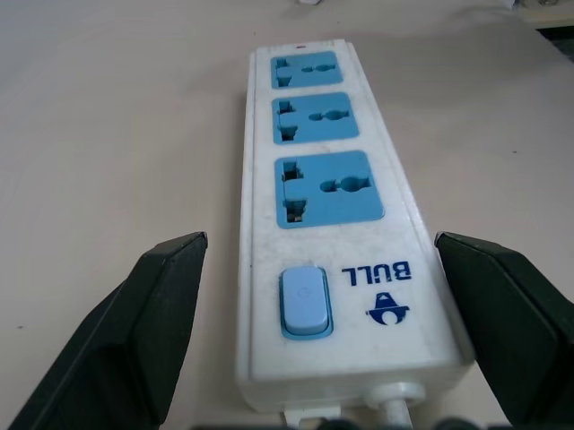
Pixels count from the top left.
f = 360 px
<question>Which lies at a shorter distance from the camera: the blue switch at pixel 304,301 or point 552,317?</question>
<answer>point 552,317</answer>
<question>For this image, determine the depth of point 256,67. I need it in cm.</question>
<answer>18</answer>
<question>Please compare point 360,321 and point 467,158 and say which is nearer to the camera.</question>
<answer>point 360,321</answer>
<question>Point 429,279 vs point 342,178, which is nearer the lens?</question>
<answer>point 429,279</answer>
<question>Along the viewing direction, how far away is point 392,170 in cm?</question>
<answer>12</answer>
<question>How far is point 342,178 from the blue switch at pixel 304,301 in cm?</question>
<answer>5</answer>
<question>Please compute the straight-line distance between point 552,317 and point 392,170. I need it in cm.</question>
<answer>7</answer>
<question>Estimate the real-world distance between point 360,321 and point 429,279. I need it in cm.</question>
<answer>2</answer>
